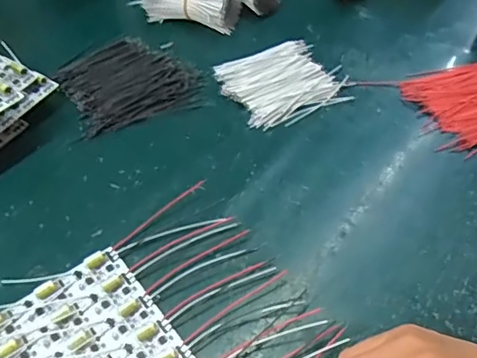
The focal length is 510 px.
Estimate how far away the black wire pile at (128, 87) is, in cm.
45.6
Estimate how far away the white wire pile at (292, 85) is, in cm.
45.6
